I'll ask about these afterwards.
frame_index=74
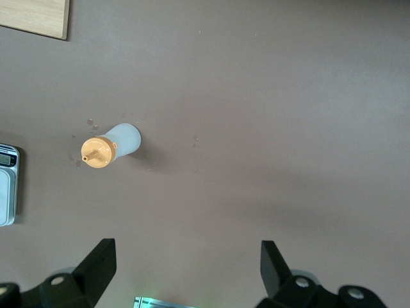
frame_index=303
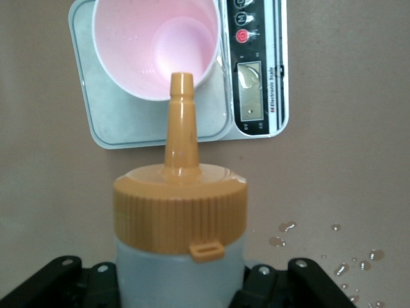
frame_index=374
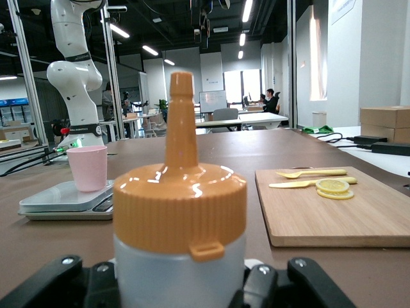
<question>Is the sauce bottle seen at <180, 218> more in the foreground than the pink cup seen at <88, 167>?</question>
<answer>Yes</answer>
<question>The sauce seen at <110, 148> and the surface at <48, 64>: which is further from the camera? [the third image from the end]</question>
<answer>The surface at <48, 64></answer>
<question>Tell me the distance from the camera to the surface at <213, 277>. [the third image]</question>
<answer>80 mm</answer>
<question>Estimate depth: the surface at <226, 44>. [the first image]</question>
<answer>530 mm</answer>
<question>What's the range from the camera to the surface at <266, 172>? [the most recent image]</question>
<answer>608 mm</answer>
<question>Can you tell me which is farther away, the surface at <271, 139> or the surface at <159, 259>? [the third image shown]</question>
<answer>The surface at <271, 139></answer>
